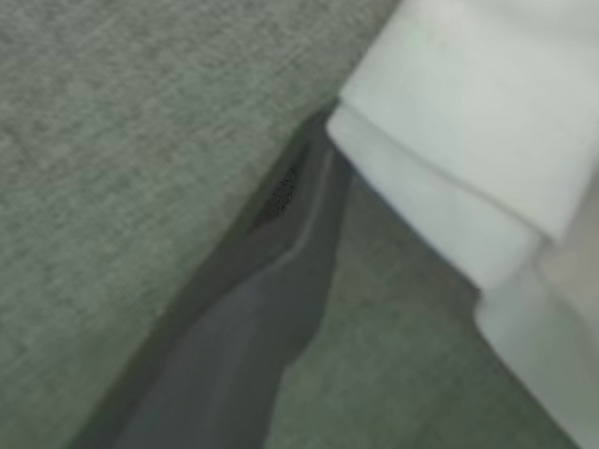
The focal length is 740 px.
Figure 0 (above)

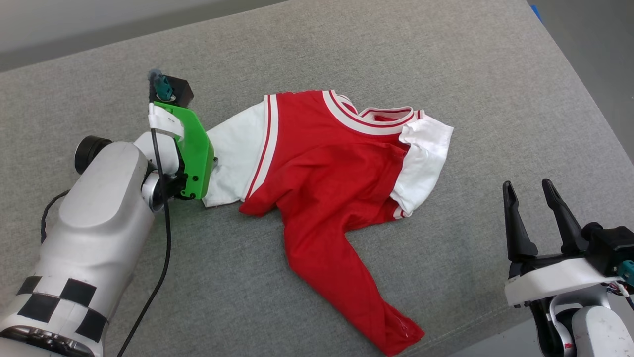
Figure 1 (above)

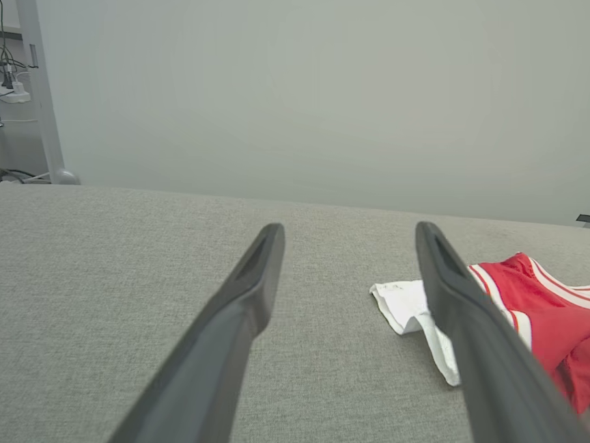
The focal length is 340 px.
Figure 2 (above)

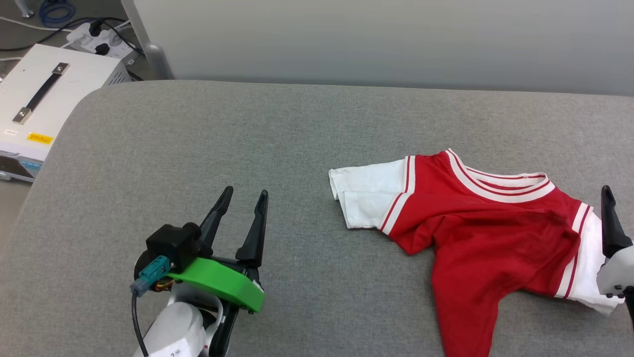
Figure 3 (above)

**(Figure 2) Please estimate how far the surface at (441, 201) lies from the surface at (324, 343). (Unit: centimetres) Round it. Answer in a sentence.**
It's about 56 cm.

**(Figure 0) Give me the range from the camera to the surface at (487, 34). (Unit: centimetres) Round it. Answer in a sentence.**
The camera is 9 cm from the surface at (487, 34).

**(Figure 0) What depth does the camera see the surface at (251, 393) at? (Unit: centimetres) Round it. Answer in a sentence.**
It's about 8 cm away.

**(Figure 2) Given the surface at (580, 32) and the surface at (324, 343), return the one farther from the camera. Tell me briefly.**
The surface at (580, 32), by depth.

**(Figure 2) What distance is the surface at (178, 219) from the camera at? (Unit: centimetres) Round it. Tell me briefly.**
About 36 cm.

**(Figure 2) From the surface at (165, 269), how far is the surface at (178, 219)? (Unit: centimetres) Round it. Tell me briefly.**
About 8 cm, straight-line.

